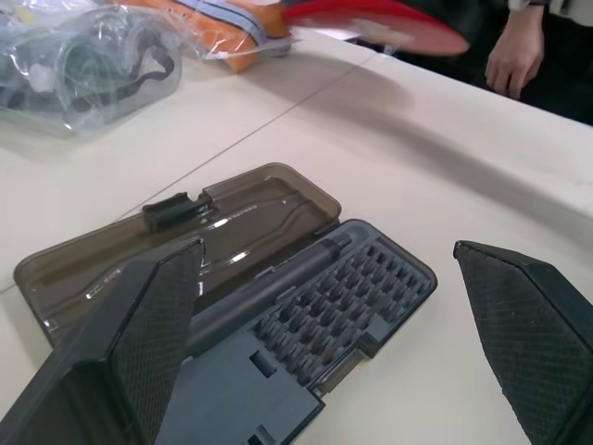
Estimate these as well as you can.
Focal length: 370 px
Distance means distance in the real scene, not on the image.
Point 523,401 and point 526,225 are 0.320 m apart.
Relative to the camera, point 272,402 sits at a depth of 0.170 m.
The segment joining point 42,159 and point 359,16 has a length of 0.344 m.
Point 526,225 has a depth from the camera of 0.341 m.
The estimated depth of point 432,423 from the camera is 0.187 m.
